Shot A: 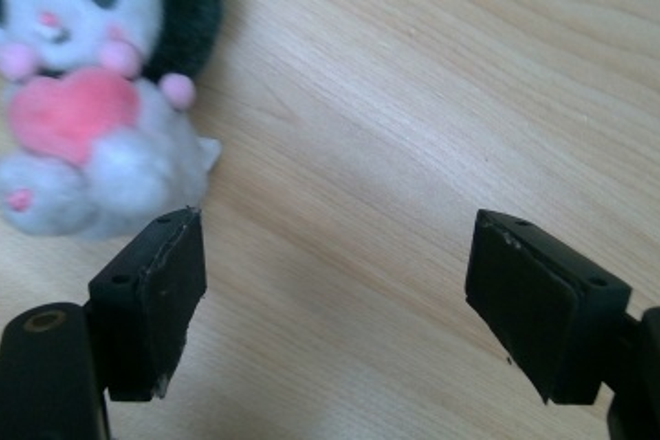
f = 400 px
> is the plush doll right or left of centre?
Left.
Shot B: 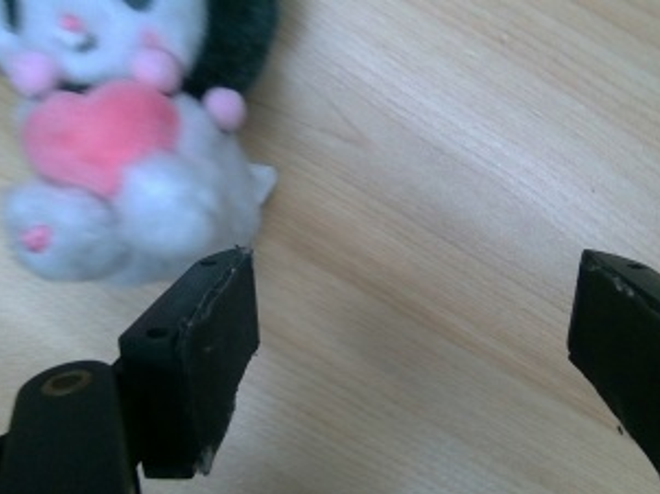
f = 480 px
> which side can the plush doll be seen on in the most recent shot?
Left.
